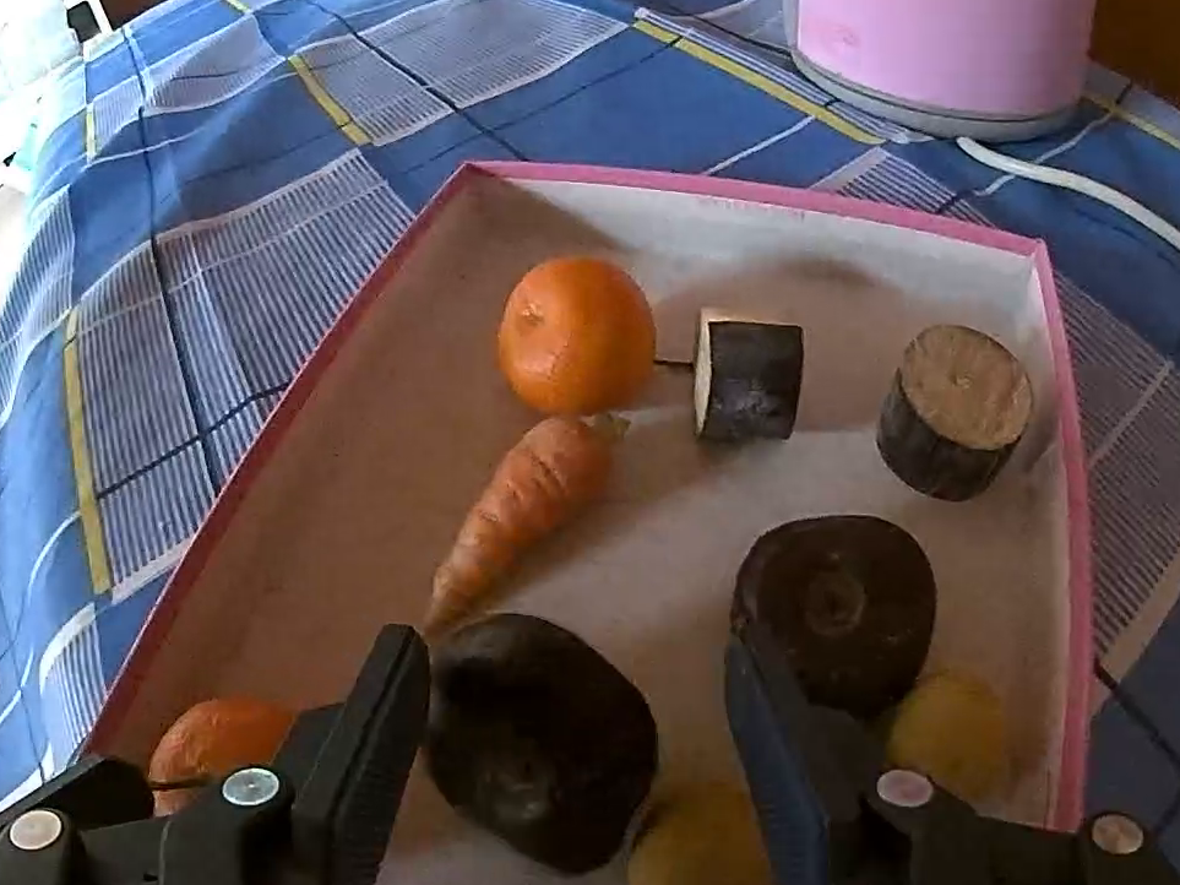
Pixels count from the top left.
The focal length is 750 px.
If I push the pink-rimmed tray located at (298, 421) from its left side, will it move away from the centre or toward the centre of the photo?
Toward the centre.

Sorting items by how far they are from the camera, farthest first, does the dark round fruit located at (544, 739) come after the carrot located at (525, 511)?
Yes.

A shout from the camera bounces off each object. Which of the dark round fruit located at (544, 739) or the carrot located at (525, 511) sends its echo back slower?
The carrot.

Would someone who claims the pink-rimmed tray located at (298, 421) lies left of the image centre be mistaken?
No.

